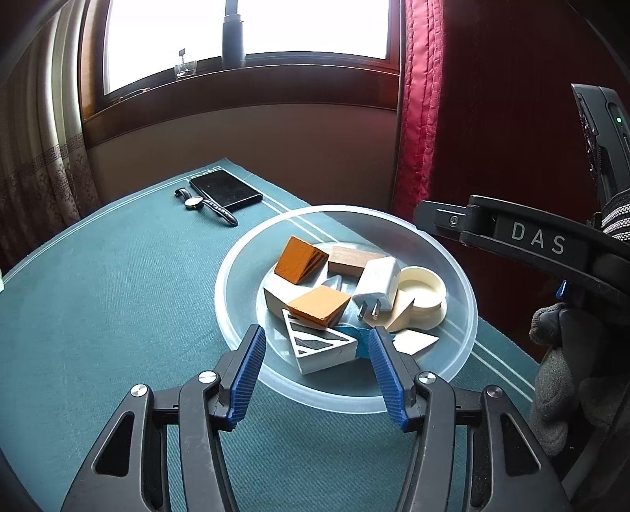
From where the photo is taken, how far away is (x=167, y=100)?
1.519 feet

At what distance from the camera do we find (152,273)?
232mm

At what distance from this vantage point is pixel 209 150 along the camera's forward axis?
588 mm

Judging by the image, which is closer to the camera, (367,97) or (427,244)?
(427,244)

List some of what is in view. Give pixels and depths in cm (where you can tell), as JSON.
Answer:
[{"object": "wristwatch", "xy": [201, 201], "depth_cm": 33.0}, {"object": "plain wood block", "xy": [352, 259], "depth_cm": 24.1}, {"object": "white charger plug", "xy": [377, 285], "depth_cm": 17.9}, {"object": "dark bottle", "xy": [232, 35]}, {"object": "clear plastic bowl", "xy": [456, 275]}, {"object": "white striped wedge", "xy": [323, 348], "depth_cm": 14.9}]

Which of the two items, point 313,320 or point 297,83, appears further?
point 297,83

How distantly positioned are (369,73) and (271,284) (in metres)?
0.62

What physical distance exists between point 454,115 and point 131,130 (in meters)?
0.85

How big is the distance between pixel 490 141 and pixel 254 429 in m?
0.57

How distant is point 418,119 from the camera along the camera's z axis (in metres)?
0.41

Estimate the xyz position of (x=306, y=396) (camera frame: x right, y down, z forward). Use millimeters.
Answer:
(-5, 73, 123)

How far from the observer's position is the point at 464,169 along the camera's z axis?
1.270ft

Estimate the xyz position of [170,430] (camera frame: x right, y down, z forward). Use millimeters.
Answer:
(-103, 116, 120)

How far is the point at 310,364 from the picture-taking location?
0.503 feet

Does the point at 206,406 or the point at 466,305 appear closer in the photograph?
the point at 206,406

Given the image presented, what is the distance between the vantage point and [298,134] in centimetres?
59.2

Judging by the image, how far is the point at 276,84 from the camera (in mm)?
491

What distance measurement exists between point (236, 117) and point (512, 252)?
680 mm
